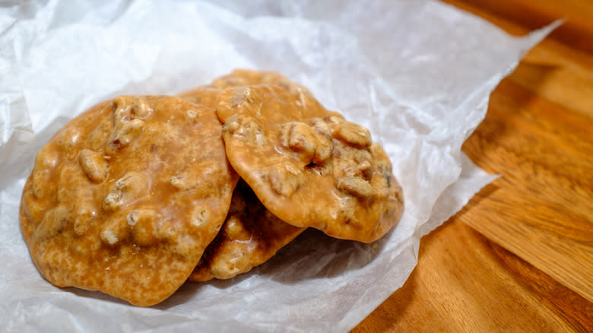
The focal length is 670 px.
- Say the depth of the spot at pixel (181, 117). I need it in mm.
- About 221 mm.
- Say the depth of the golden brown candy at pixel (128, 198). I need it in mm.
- About 207 mm.
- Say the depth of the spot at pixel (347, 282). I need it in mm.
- About 228 mm.
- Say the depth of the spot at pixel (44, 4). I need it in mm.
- About 267 mm.
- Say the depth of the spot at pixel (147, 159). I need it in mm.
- About 214 mm.
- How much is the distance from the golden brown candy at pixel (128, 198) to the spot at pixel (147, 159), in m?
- About 0.015 m.
